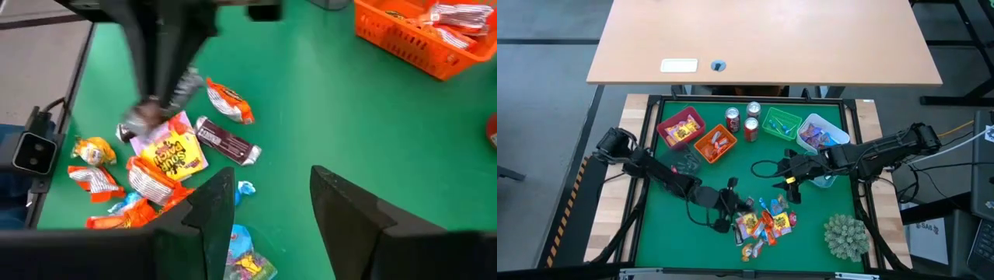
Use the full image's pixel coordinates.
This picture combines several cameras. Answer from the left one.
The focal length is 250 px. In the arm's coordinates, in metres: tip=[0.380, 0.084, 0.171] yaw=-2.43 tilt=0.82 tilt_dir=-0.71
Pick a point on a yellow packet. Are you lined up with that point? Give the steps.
Yellow packet: at (172, 152)
Where the gripper would land, going straight down: (283, 229)
Error right in the picture ≈ -0.125 m
Error up in the picture ≈ 0.085 m
Picture right, in the arm's axes = (cos(yaw), sin(yaw)) = (cos(-2.43), sin(-2.43)) = (-0.757, -0.653)
Picture up, in the arm's axes = (-sin(yaw), cos(yaw)) = (0.653, -0.757)
Move = error right × picture right + error up × picture up = -0.125 × (-0.757, -0.653) + 0.085 × (0.653, -0.757) = (0.150, 0.017) m
Goal = tip + move = (0.380, 0.084) + (0.150, 0.017) = (0.530, 0.101) m
Distance to move = √(0.150² + 0.017²) = 0.151 m
Lined up (within 0.02 m)? 0.151 ≥ 0.02, so no
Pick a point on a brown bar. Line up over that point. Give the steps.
Brown bar: at (227, 140)
Where the gripper would land, going straight down: (283, 229)
Error right in the picture ≈ -0.060 m
Error up in the picture ≈ 0.098 m
Picture right, in the arm's axes = (cos(yaw), sin(yaw)) = (cos(-2.43), sin(-2.43)) = (-0.757, -0.653)
Picture up, in the arm's axes = (-sin(yaw), cos(yaw)) = (0.653, -0.757)
Move = error right × picture right + error up × picture up = -0.060 × (-0.757, -0.653) + 0.098 × (0.653, -0.757) = (0.109, -0.035) m
Goal = tip + move = (0.380, 0.084) + (0.109, -0.035) = (0.489, 0.049) m
Distance to move = √(0.109² + (-0.035)²) = 0.114 m
Lined up before the move (within 0.02 m)? 0.114 ≥ 0.02, so no
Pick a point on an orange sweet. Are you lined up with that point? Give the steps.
Orange sweet: at (229, 99)
Where the gripper would land, going straight down: (283, 229)
Error right in the picture ≈ -0.056 m
Error up in the picture ≈ 0.147 m
Picture right, in the arm's axes = (cos(yaw), sin(yaw)) = (cos(-2.43), sin(-2.43)) = (-0.757, -0.653)
Picture up, in the arm's axes = (-sin(yaw), cos(yaw)) = (0.653, -0.757)
Move = error right × picture right + error up × picture up = -0.056 × (-0.757, -0.653) + 0.147 × (0.653, -0.757) = (0.138, -0.075) m
Goal = tip + move = (0.380, 0.084) + (0.138, -0.075) = (0.518, 0.009) m
Distance to move = √(0.138² + (-0.075)²) = 0.157 m
Lined up (within 0.02 m)? 0.157 ≥ 0.02, so no
